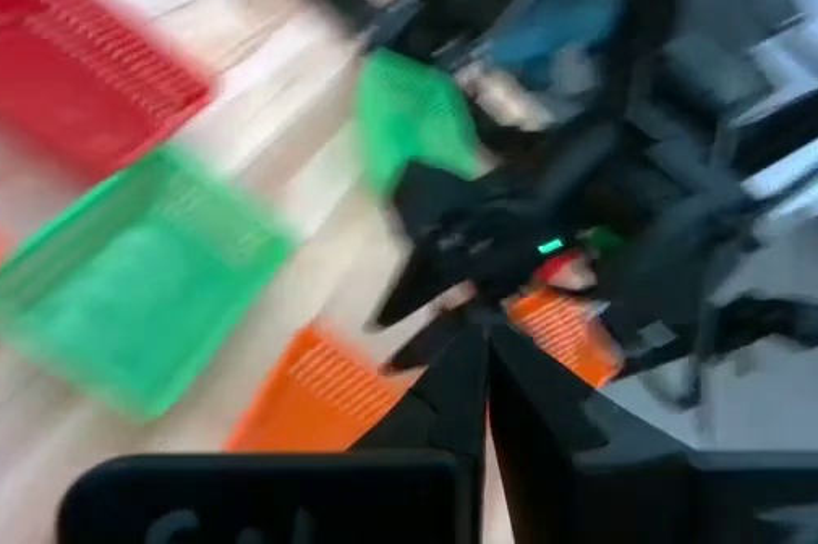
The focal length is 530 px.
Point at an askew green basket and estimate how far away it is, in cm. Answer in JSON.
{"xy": [117, 298], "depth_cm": 34.4}
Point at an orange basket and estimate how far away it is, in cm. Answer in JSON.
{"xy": [326, 397], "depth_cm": 40.2}
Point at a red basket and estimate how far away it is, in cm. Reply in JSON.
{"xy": [34, 49], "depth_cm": 38.5}
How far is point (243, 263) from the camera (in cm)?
40.2
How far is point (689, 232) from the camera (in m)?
0.24
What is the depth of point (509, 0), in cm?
58.7
